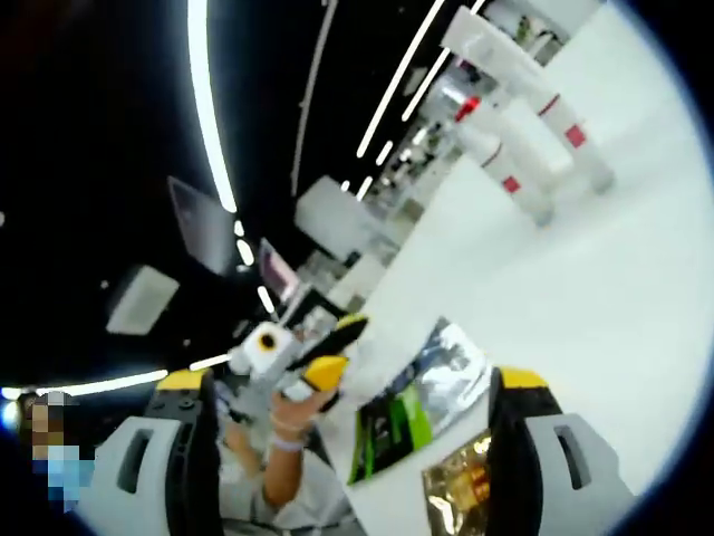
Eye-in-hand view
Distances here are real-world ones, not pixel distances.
the spot at (374, 310) ↔ the spot at (503, 385) distance	51 cm
the spot at (315, 195) ↔ the spot at (550, 299) distance	480 cm
the spot at (455, 342) ↔ the spot at (460, 168) distance	82 cm
the spot at (315, 195) distance from lens	460 cm
camera depth of the spot at (374, 310)	58 cm
viewer distance to the spot at (550, 299)	13 cm
the spot at (460, 168) z distance from camera	80 cm
the spot at (334, 442) camera distance	25 cm
